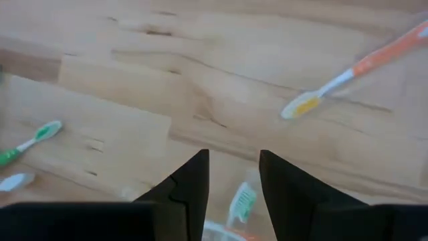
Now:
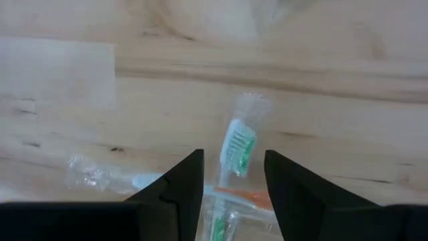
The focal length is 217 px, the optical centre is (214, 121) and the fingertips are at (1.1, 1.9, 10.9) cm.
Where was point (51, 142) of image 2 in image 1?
[106, 174]
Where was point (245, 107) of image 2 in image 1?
[252, 175]
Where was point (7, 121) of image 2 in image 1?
[77, 152]
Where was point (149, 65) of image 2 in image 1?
[192, 136]
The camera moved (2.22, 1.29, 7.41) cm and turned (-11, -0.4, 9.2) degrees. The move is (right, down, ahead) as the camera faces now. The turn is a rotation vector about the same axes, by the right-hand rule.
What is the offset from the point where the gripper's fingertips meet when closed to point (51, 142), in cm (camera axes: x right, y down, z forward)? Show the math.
Match in image 1: (106, 174)
Lens distortion: small
Without the rotation = (106, 174) rotated by (11, 0.4, -9.2) degrees = (118, 147)
Disparity in x = 118 - 51 = 67 px
Pixels from centre = 118 - 214 = -96 px
Depth = (focal length * move right - pixels from centre * move ahead) / disparity = (217 * 2.22 - (-96) * 7.41) / 67 = (481.74 - (-711.36)) / 67 = 1193.1 / 67 = 17.8 cm
Right of the camera ≈ -13.5 cm
Down from the camera ≈ 1.8 cm
From the fingertips = (right, down, depth) - fingertips = (-13.5, 1.8, 17.8) - (1.1, 1.9, 10.9) = (-14.6, -0.1, 6.9) cm
Between the fingers? no
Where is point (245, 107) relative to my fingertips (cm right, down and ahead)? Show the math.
Match in image 1: (252, 175)
Lens distortion: small
Without the rotation = (252, 175) rotated by (11, 0.4, -9.2) degrees = (257, 126)
Disparity in y = 126 - 107 = 19 px
Pixels from centre = 126 - 121 = 5 px
Depth = (focal length * move down - pixels from centre * move ahead) / disparity = (217 * 1.29 - 5 * 7.41) / 19 = (279.93 - 37.05) / 19 = 242.88 / 19 = 12.8 cm
Right of the camera = (x - centre x) * depth / focal length = (245 - 214) * 12.8 / 217 = 1.8 cm
Down from the camera = (y - centre y) * depth / focal length = (107 - 121) * 12.8 / 217 = -0.8 cm
From the fingertips = (right, down, depth) - fingertips = (1.8, -0.8, 12.8) - (1.1, 1.9, 10.9) = (0.7, -2.7, 1.9) cm
Between the fingers? no
